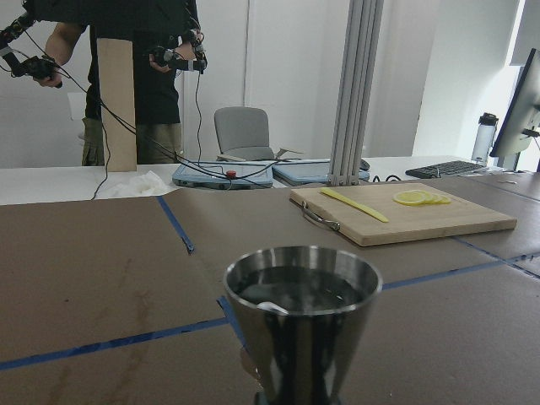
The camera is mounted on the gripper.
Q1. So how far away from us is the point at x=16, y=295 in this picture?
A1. 38.9 cm

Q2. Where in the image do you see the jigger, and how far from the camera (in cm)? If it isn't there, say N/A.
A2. x=303, y=320, 16.0 cm

